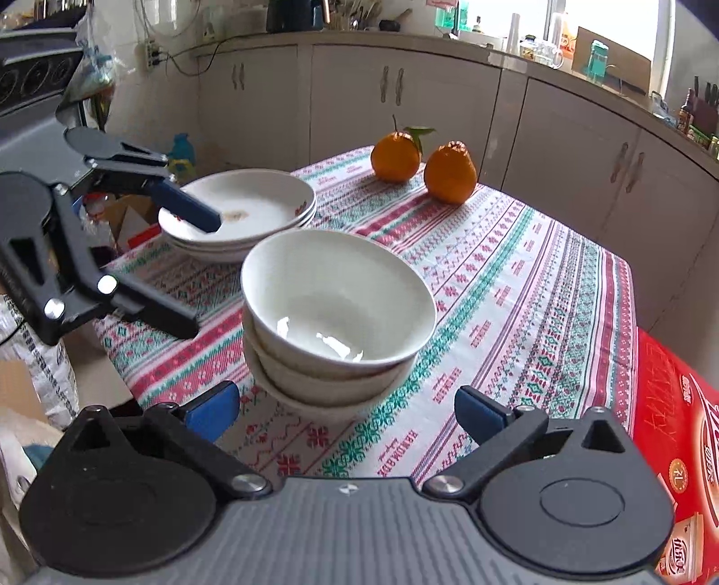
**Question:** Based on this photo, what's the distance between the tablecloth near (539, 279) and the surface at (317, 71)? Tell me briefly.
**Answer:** Approximately 1.228 m.

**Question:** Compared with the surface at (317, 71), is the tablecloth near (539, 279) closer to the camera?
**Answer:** Yes

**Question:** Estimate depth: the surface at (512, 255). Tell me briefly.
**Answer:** Roughly 0.393 m from the viewpoint.

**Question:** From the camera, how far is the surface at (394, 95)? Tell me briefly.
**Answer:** Estimated at 1.009 m.

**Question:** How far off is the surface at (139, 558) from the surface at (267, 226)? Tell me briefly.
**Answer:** Roughly 0.364 m in a straight line.

